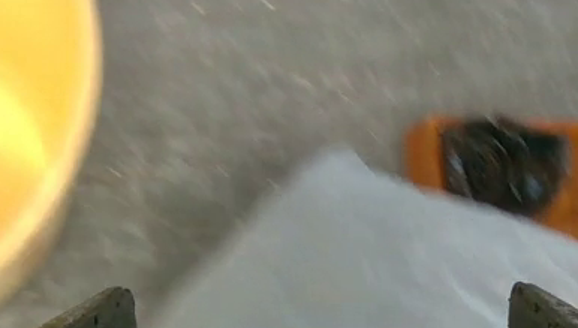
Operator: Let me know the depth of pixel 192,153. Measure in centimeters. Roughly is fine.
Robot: 51 centimeters
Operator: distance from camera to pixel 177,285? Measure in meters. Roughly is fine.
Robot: 0.48 meters
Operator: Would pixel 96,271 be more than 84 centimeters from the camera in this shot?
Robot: no
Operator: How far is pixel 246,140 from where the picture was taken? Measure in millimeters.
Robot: 521 millimeters
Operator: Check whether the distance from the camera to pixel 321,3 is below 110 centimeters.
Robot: yes
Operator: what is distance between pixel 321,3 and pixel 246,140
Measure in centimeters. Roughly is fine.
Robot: 14 centimeters
